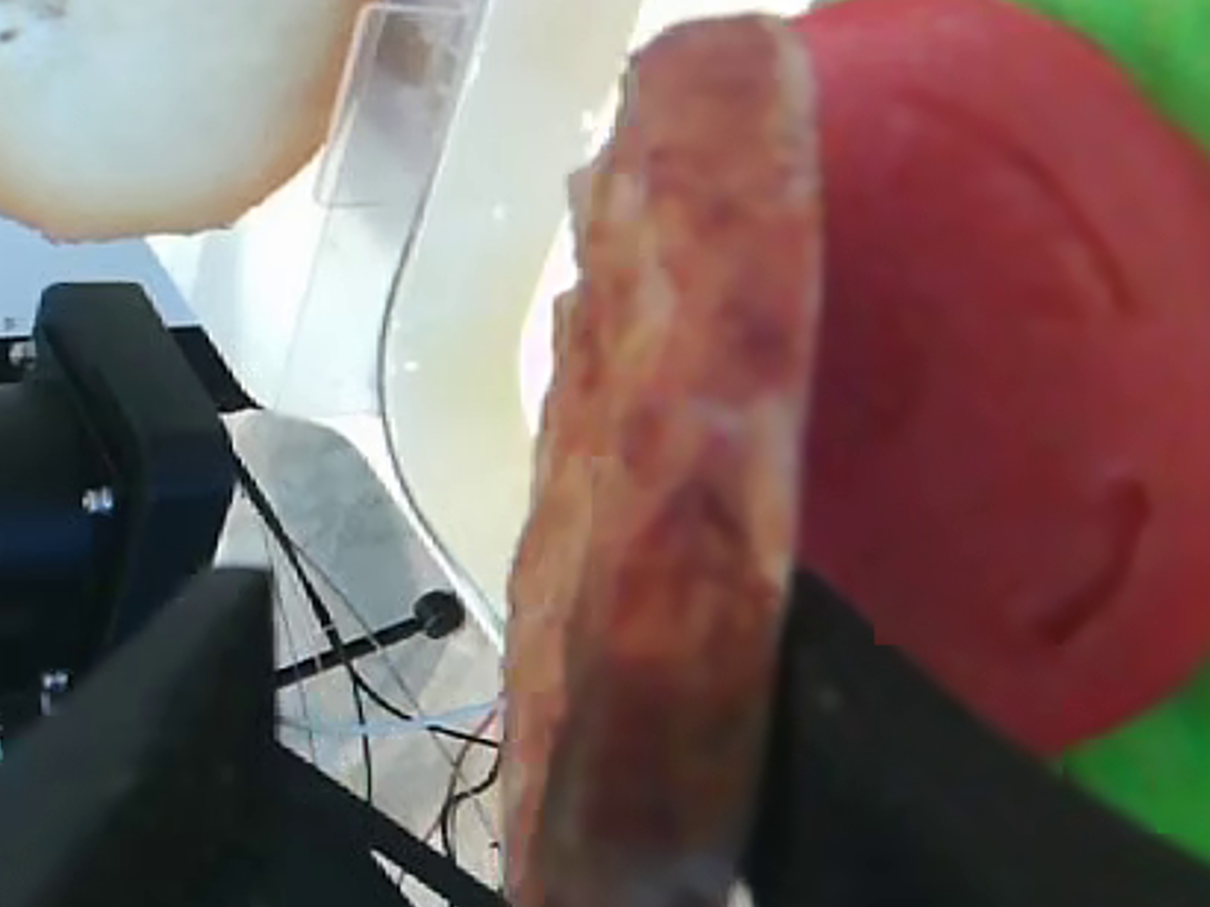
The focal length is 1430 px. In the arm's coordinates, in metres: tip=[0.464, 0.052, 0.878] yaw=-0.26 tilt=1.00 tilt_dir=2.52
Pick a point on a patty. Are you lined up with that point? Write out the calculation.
Patty: pixel (657, 499)
Spot straight below the gripper: (924, 579)
Offset right in the picture: about 0.020 m (measured in the arm's xy plane; from this camera angle, the point appears left of the landing spot)
Offset up in the picture: about 0.017 m
Picture right, in the arm's axes = (cos(yaw), sin(yaw)) = (cos(-0.26), sin(-0.26)) = (0.966, -0.257)
Picture up, in the arm's axes = (-sin(yaw), cos(yaw)) = (0.257, 0.966)
Move = offset right * picture right + offset up * picture up = 0.020 * (0.966, -0.257) + 0.017 * (0.257, 0.966) = (0.024, 0.011) m
Target = tip + move = (0.464, 0.052) + (0.024, 0.011) = (0.488, 0.063) m
Length of the move = sqrt(0.024^2 + 0.011^2) = 0.026 m
Lined up (within 0.02 m)? 0.026 >= 0.02, so no
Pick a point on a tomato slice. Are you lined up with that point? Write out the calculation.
Tomato slice: pixel (1031, 363)
Spot straight below the gripper: (924, 579)
Offset right in the picture: about 0.012 m
Offset up in the picture: about 0.024 m
Picture right, in the arm's axes = (cos(yaw), sin(yaw)) = (cos(-0.26), sin(-0.26)) = (0.966, -0.257)
Picture up, in the arm's axes = (-sin(yaw), cos(yaw)) = (0.257, 0.966)
Move = offset right * picture right + offset up * picture up = 0.012 * (0.966, -0.257) + 0.024 * (0.257, 0.966) = (0.018, 0.020) m
Target = tip + move = (0.464, 0.052) + (0.018, 0.020) = (0.482, 0.072) m
Length of the move = sqrt(0.018^2 + 0.020^2) = 0.027 m
Lined up (within 0.02 m)? 0.027 >= 0.02, so no
